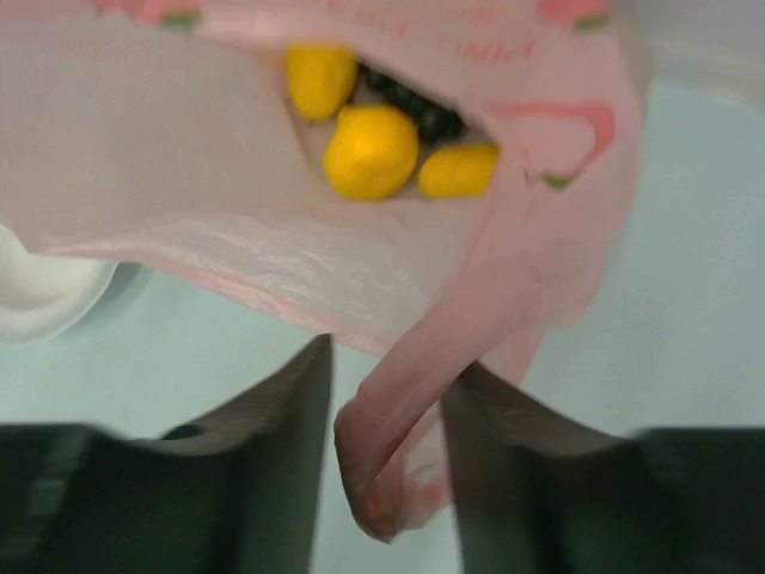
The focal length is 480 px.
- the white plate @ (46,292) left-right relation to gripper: left
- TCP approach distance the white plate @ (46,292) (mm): 197
